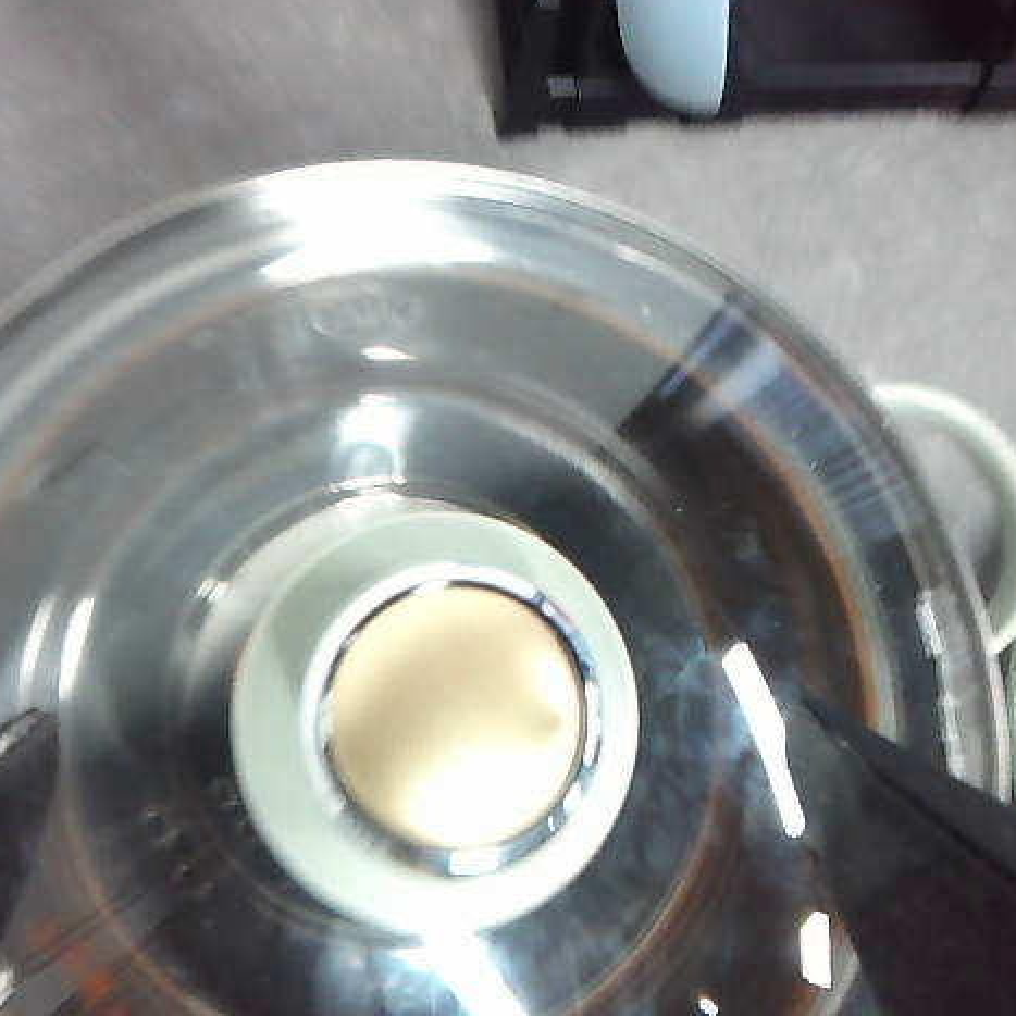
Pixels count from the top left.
Ignore everything else; how wide is the knob at 442,710 (cm)? Tell me briefly. -> 3.9 cm
What is the depth value of the knob at 442,710 (cm)? Tell me briefly. -> Close to 14.8 cm.
